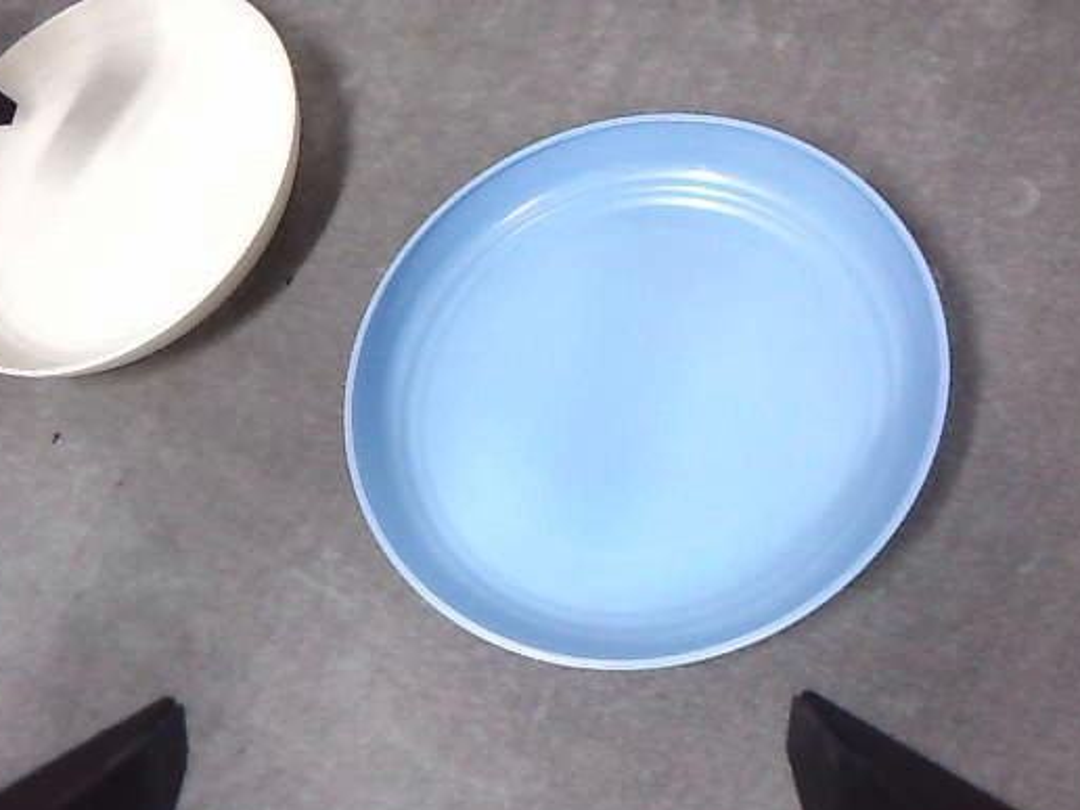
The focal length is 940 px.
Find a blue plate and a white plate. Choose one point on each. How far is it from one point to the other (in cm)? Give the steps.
Blue plate: at (645, 392), depth ≈ 33.4 cm
White plate: at (78, 231), depth ≈ 43.5 cm
Gap across the image ≈ 25.8 cm
Depth gap = 43.5 - 33.4 = 10.1 cm
Straight-line distance = sqrt(gap across the image^2 + depth gap^2) = sqrt(25.8^2 + 10.1^2) = 27.7 cm
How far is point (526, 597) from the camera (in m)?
0.32
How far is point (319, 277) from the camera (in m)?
0.39
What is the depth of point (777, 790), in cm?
28.7
